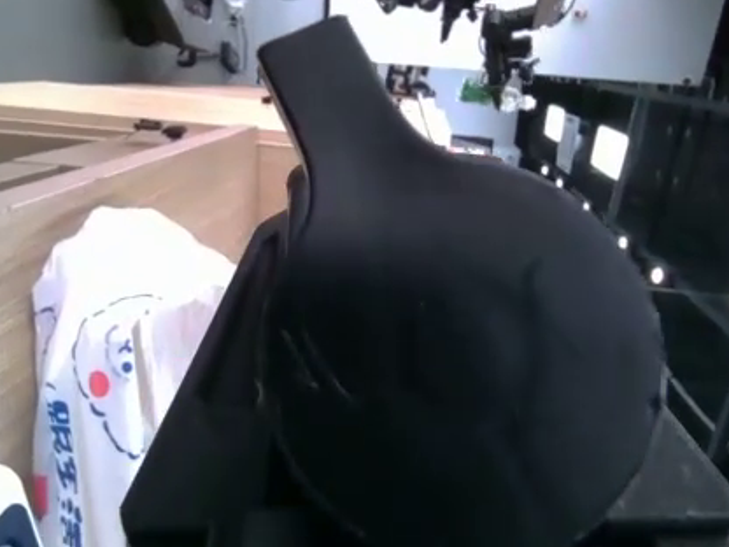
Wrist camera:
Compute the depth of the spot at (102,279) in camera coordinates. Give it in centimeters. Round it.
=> 32cm
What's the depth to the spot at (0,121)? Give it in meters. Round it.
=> 0.77m
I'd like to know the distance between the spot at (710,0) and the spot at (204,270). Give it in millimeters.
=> 5124mm
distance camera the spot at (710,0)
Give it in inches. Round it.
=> 169in
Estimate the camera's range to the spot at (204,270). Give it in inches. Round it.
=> 15in
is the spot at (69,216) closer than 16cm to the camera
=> no
